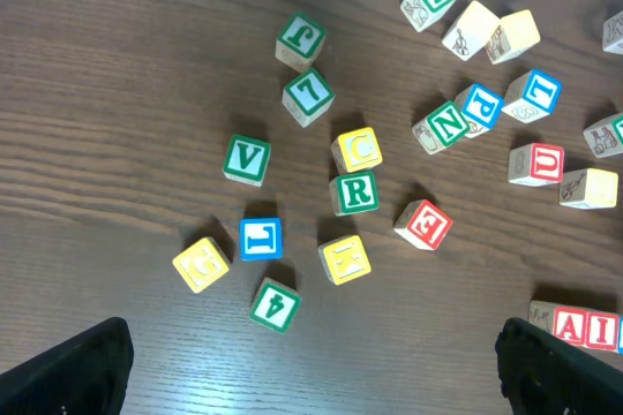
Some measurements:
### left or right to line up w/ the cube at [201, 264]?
left

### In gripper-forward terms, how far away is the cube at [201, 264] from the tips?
about 15.4 cm

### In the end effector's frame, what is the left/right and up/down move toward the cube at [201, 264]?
left: 7.9 cm, then down: 8.3 cm

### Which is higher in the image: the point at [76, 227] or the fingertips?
the point at [76, 227]

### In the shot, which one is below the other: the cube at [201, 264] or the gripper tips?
the gripper tips

